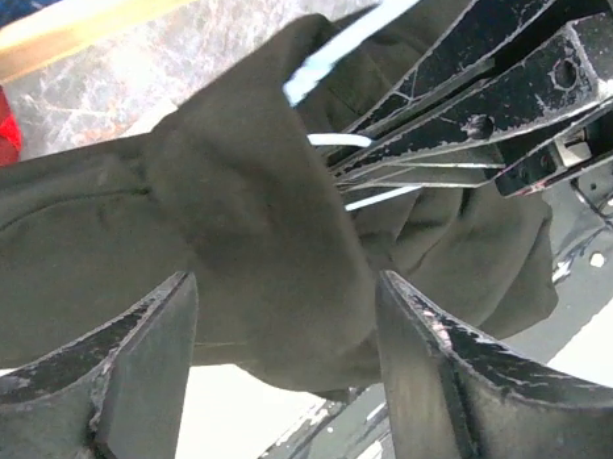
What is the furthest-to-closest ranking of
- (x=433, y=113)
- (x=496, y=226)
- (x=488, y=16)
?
(x=496, y=226) → (x=433, y=113) → (x=488, y=16)

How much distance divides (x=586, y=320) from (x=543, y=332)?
1.54 inches

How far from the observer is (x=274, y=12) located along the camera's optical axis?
45.0 cm

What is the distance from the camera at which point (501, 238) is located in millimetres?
403

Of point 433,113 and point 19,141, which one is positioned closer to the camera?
point 433,113

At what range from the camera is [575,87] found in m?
0.134

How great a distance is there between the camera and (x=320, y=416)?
0.452 meters

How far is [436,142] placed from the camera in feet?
0.576

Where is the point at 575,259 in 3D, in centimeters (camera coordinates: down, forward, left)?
(2.6, 45.6, -23.6)

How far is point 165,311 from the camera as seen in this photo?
0.109 metres

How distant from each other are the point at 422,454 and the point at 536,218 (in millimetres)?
343

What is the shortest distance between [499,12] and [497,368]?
0.113 meters

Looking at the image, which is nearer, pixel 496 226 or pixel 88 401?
pixel 88 401

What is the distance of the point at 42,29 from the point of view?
39.4cm

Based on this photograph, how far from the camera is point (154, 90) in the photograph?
44.7 cm

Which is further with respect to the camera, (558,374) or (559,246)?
(559,246)

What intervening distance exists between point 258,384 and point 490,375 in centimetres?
39.2

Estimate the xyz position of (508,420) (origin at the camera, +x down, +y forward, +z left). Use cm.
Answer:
(2.2, 6.0, -2.3)

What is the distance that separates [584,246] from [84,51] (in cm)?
47.4

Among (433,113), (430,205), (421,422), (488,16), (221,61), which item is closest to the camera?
(421,422)

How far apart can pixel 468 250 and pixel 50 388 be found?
14.11 inches

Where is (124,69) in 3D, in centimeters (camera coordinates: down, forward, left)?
(-14.3, 44.6, 16.2)

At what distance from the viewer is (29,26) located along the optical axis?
0.392 meters
